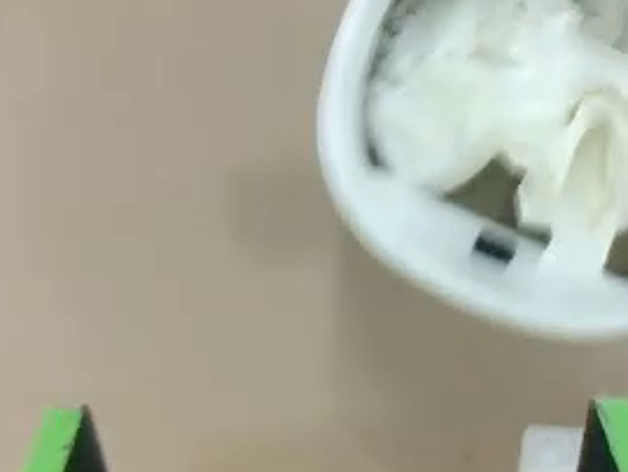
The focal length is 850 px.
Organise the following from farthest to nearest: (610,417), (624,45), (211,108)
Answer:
(211,108) > (624,45) > (610,417)

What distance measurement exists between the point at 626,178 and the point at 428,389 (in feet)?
0.586

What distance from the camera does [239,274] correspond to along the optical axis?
0.386m

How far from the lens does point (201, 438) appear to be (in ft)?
1.322

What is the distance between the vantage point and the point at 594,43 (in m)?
0.227

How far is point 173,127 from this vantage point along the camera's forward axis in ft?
1.240

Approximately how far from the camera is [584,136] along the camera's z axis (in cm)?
23.1

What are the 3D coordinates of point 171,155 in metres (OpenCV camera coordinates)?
(-0.065, -0.036, 0.380)

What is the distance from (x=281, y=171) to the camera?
376 mm

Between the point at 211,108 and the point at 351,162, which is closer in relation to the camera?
the point at 351,162

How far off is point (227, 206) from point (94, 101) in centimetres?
7.9

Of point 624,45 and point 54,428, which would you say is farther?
point 624,45

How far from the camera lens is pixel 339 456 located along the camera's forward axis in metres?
0.396

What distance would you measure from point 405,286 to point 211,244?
0.295 feet

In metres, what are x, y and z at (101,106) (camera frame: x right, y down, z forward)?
(-0.098, -0.059, 0.380)

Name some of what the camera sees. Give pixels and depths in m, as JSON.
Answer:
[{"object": "white bin", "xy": [351, 143], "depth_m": 0.238}]

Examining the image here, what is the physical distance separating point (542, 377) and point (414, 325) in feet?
0.212

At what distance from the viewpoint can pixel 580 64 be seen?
0.225m
